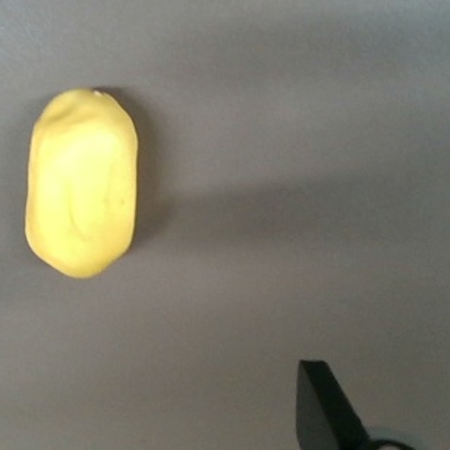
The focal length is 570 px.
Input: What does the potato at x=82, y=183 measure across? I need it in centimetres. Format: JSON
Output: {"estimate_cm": 5.0}
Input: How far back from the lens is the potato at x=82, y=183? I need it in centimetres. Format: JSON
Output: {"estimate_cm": 25.2}
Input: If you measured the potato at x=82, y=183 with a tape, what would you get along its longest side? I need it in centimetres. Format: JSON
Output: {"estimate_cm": 8.8}
